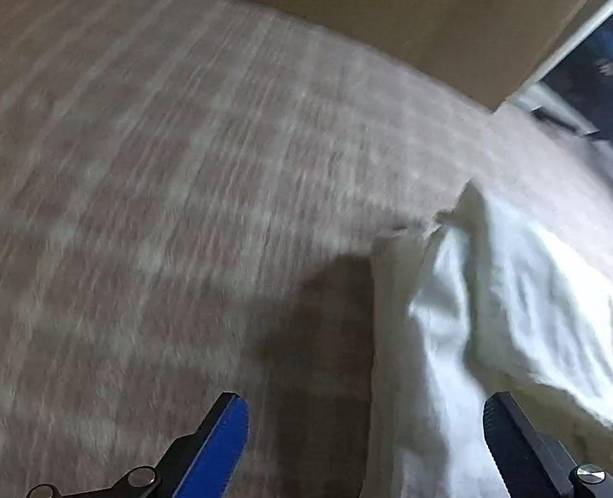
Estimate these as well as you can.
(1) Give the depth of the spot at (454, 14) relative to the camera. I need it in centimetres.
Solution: About 30.6 cm.
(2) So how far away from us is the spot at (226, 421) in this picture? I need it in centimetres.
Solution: About 9.2 cm.
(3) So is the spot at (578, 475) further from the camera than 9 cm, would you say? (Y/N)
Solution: N.
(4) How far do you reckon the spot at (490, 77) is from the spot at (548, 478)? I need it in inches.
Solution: About 15.2 in.
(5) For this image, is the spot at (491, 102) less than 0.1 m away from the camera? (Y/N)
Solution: N.
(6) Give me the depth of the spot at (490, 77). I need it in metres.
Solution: About 0.337 m.
